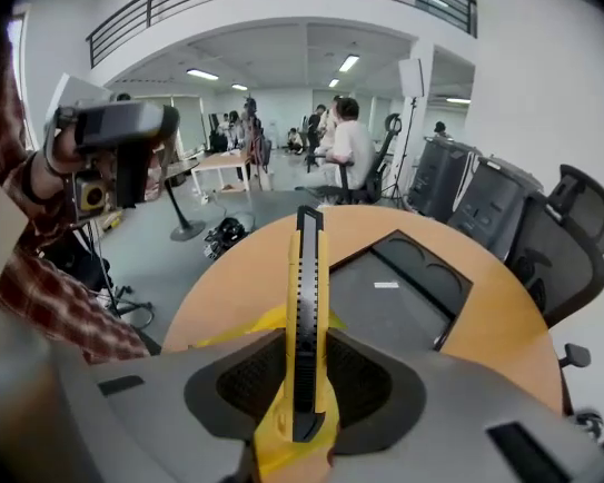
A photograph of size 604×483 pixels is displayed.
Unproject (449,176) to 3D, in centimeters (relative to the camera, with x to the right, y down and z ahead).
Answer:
(170.8, -77.9, 150.7)

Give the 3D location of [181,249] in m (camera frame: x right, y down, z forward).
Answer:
(-1.402, 0.085, 1.724)

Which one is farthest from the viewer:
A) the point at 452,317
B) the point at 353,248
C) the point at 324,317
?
the point at 353,248

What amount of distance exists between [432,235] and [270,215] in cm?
204.7

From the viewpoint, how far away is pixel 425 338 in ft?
0.592

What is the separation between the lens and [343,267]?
291 millimetres

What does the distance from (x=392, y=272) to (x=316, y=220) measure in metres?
0.227

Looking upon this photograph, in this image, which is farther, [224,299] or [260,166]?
[260,166]

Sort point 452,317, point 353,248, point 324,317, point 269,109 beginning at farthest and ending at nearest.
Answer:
point 269,109, point 353,248, point 452,317, point 324,317

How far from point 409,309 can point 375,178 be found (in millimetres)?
1500

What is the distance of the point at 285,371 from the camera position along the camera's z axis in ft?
0.300

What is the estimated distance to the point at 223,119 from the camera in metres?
5.255

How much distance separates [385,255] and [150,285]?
201.9 centimetres

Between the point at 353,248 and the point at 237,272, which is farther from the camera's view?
the point at 353,248

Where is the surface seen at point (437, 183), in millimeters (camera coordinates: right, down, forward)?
(1600, -712, 1617)

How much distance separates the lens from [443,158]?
144.6 centimetres

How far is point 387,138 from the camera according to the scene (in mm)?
1209

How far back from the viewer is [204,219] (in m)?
2.222

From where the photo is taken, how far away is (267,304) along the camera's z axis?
295 mm

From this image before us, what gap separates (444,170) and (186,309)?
2404mm

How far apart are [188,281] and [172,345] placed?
148.1 cm

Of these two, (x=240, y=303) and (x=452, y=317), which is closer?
(x=452, y=317)

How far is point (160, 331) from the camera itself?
1.019 meters
